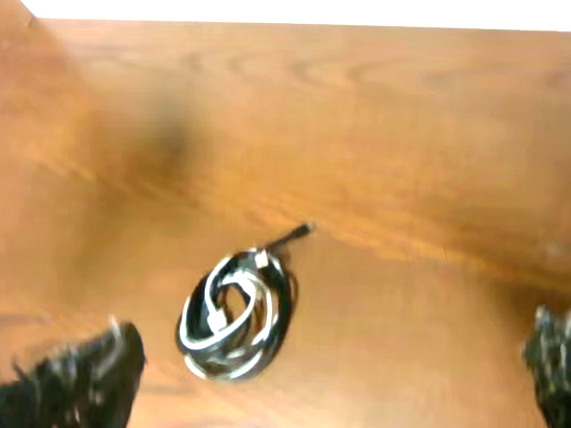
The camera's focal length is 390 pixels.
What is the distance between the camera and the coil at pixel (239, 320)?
Approximately 36.1 centimeters
